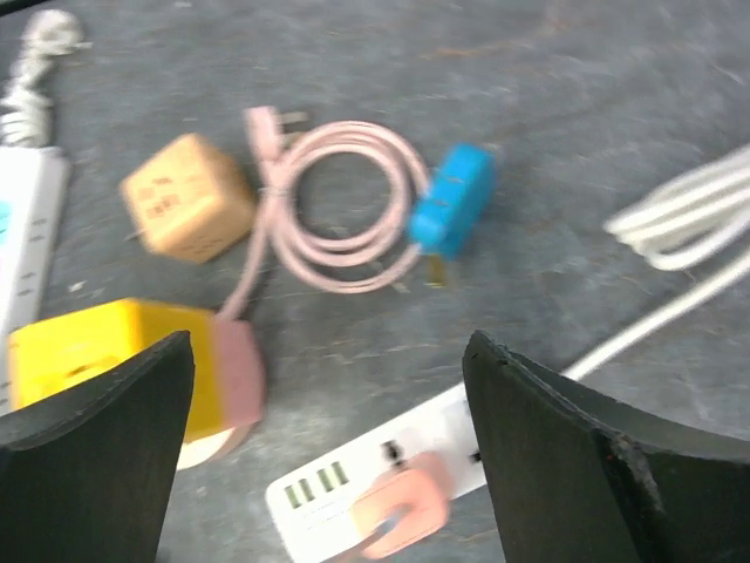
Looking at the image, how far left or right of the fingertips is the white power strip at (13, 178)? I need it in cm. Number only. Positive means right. -24.3
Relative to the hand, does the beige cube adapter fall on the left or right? left
